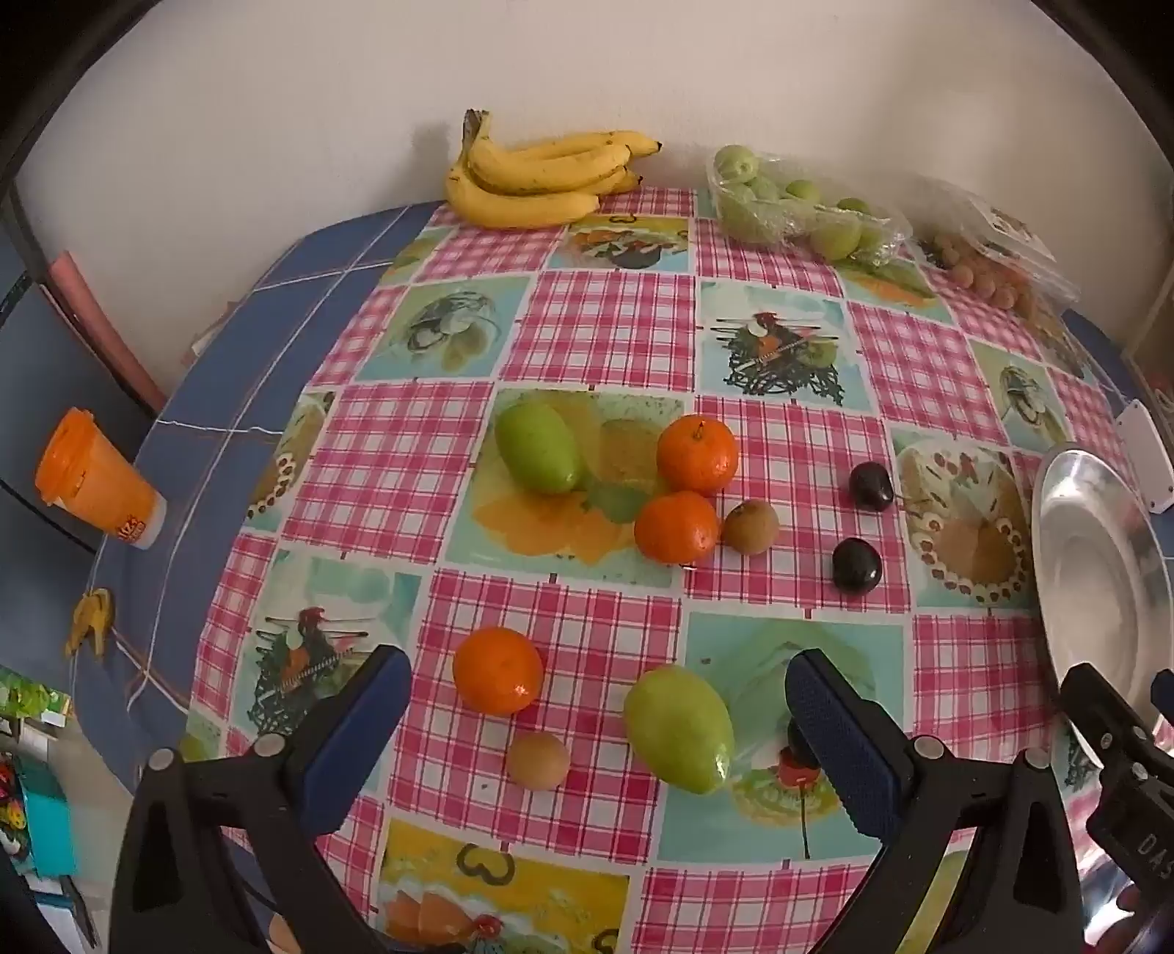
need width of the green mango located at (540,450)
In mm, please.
36 millimetres.

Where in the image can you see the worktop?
(602,331)

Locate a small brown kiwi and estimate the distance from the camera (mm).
(751,525), 192 millimetres

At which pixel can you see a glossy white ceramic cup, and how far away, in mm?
This image doesn't seem to have a glossy white ceramic cup in it.

